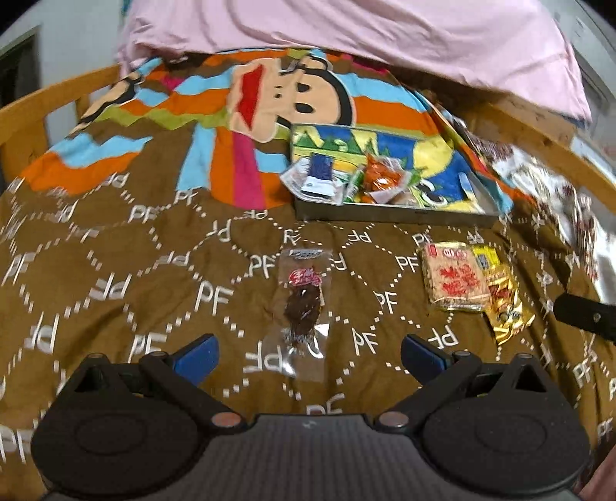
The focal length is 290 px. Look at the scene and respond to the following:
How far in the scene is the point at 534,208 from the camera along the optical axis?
397 millimetres

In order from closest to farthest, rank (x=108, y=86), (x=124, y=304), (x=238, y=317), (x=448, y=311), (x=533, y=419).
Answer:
(x=533, y=419), (x=124, y=304), (x=238, y=317), (x=448, y=311), (x=108, y=86)

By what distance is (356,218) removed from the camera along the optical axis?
0.392m

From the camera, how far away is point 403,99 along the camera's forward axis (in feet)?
2.031

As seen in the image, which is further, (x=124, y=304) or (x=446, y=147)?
(x=446, y=147)

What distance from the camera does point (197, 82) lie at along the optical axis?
52.8 cm

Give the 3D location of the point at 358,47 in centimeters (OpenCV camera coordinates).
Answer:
(13.3, -61.1, 61.4)

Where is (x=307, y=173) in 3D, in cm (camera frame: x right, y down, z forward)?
(-0.5, -14.1, 41.4)

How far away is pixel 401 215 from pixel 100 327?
387 millimetres

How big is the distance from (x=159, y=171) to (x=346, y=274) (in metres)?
0.267

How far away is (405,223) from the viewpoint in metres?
0.406

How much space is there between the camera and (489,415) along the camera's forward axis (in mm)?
53

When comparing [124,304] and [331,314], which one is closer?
[124,304]

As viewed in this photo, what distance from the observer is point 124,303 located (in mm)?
186

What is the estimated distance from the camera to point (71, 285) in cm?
16.4

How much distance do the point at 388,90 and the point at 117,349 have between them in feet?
2.507

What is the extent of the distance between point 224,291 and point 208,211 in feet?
0.398

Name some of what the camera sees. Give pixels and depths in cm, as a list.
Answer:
- brown quilt (116, 278): 19.6 cm
- shallow metal tray (393, 216): 39.4 cm
- orange packet (381, 177): 39.9 cm
- blue-and-white packet (318, 175): 40.8 cm
- gold foil packet (504, 305): 27.6 cm
